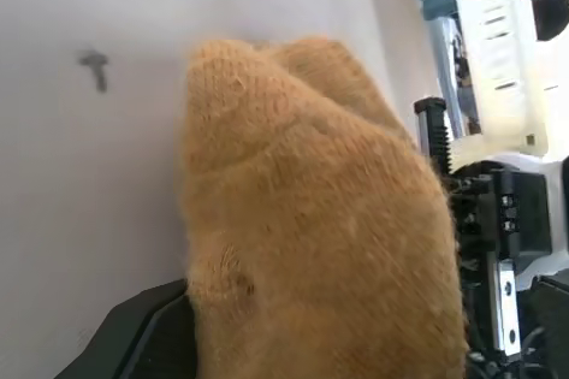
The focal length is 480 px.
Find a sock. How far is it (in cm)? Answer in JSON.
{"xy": [316, 289], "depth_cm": 7.4}
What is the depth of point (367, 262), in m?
0.070
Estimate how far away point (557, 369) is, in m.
0.088
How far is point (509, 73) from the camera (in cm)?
35.0
